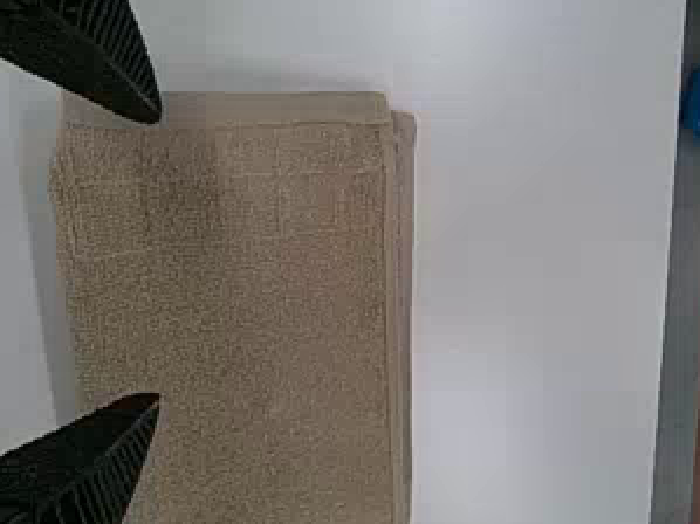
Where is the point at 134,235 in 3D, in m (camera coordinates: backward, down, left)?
(-0.228, -0.012, 0.096)

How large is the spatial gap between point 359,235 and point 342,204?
1.9cm

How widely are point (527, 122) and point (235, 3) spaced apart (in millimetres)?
186

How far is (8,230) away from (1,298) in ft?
0.093

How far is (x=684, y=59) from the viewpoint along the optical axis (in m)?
1.562

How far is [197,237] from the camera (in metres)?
0.240

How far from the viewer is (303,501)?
28.3 cm

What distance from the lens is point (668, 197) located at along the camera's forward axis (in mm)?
382

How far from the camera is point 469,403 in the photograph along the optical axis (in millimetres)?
328

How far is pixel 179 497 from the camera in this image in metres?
0.252

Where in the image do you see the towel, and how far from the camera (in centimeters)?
(242,295), 25.3 centimeters

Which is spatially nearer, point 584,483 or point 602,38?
point 602,38

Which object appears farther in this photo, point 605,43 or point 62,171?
point 605,43

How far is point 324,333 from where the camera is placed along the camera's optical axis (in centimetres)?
27.5

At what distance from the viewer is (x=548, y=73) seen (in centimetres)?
31.5

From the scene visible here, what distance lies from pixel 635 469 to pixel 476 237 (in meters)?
0.271

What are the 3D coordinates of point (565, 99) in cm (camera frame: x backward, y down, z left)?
(-32.4, -10.6, -14.0)

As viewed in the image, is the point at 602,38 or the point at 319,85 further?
the point at 602,38
